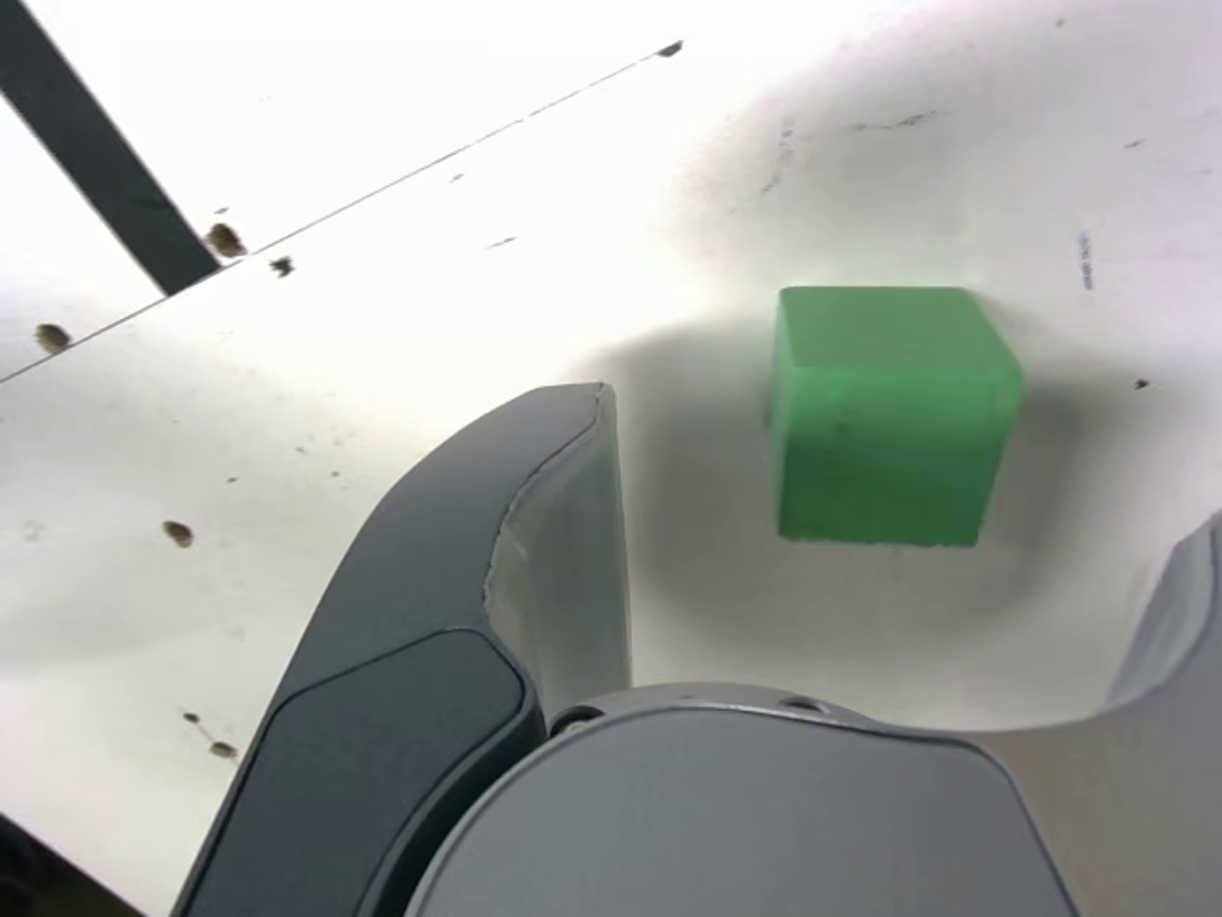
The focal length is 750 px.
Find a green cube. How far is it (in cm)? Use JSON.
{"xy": [888, 411], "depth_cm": 13.3}
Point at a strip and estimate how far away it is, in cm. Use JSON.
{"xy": [98, 146], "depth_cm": 16.7}
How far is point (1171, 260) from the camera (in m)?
0.15
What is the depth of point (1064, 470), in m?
0.18
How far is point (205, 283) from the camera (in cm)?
18.3
